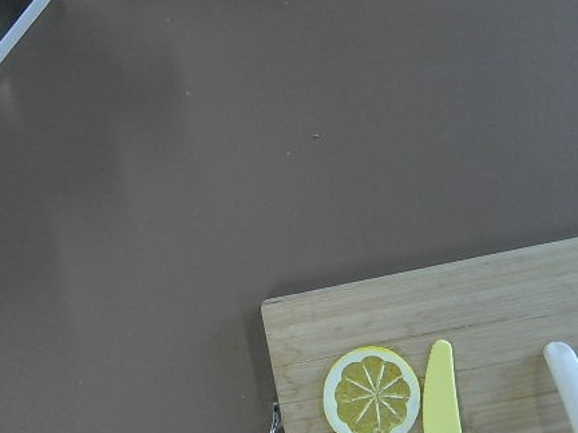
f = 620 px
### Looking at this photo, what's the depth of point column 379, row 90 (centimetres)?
40.9 centimetres.

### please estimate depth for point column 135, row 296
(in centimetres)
40.0 centimetres.

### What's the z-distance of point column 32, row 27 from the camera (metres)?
0.414 metres.

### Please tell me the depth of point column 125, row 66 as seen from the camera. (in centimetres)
41.2 centimetres.

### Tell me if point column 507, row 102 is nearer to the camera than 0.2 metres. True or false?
False.

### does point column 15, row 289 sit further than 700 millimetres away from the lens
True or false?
False.

